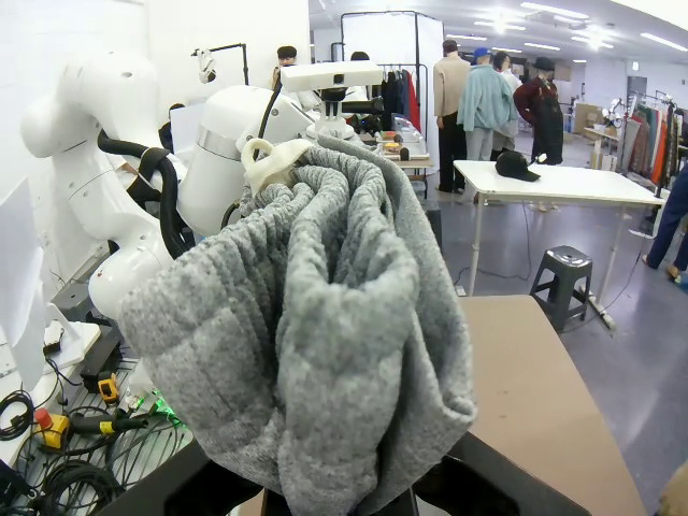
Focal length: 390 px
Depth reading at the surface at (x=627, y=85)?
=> ~4.90 meters
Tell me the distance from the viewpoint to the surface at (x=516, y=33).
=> ~4.91 meters
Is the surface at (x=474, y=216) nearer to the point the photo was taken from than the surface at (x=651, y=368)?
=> No
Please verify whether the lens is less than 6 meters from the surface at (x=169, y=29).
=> Yes
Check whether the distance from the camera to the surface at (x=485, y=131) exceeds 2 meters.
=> Yes
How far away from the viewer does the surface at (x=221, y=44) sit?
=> ~3.39 meters
